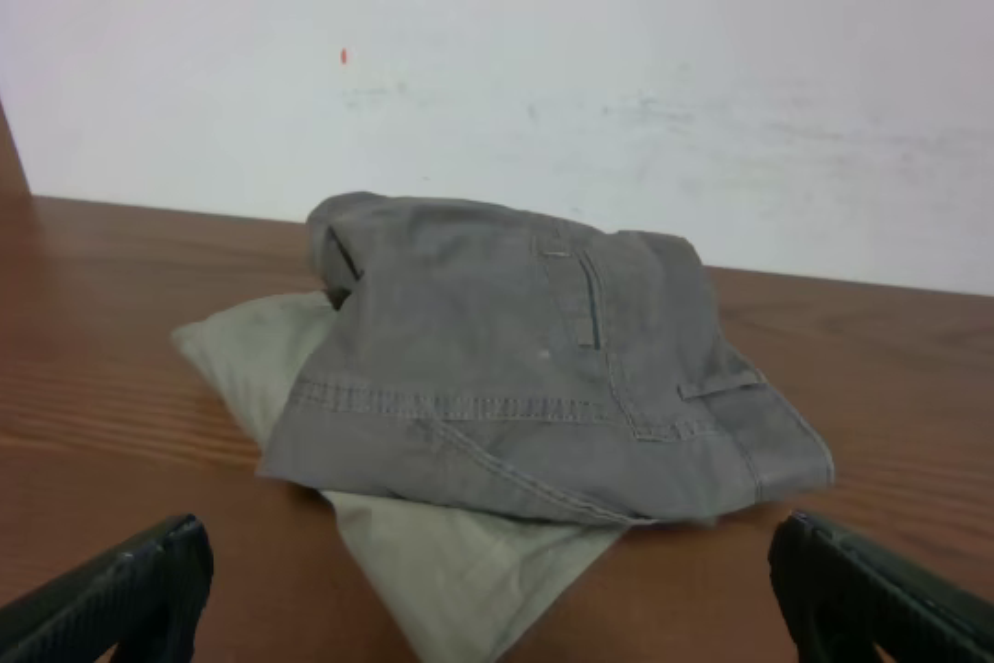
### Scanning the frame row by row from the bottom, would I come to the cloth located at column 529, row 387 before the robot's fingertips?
no

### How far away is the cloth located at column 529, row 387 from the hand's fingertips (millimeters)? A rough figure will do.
164 millimeters

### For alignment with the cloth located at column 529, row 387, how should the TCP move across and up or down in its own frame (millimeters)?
right by 15 millimeters, down by 63 millimeters

